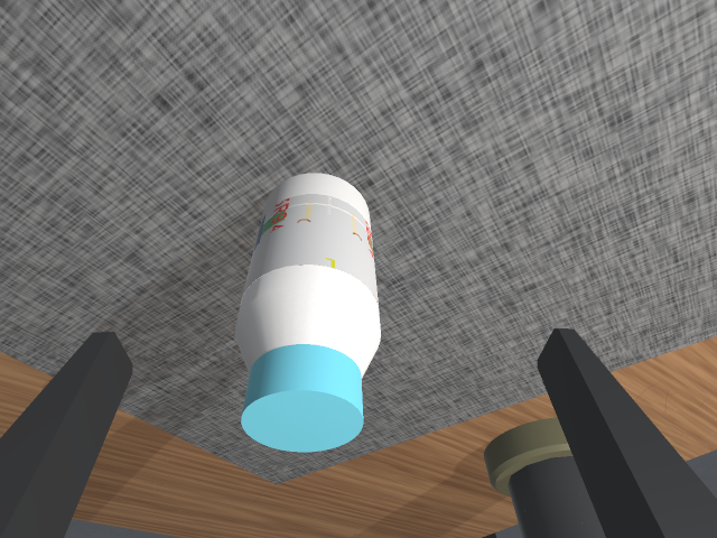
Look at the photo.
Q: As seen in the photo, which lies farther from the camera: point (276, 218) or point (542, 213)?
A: point (542, 213)
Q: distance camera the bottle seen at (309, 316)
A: 4.2 inches
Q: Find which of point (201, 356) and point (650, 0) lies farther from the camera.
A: point (201, 356)
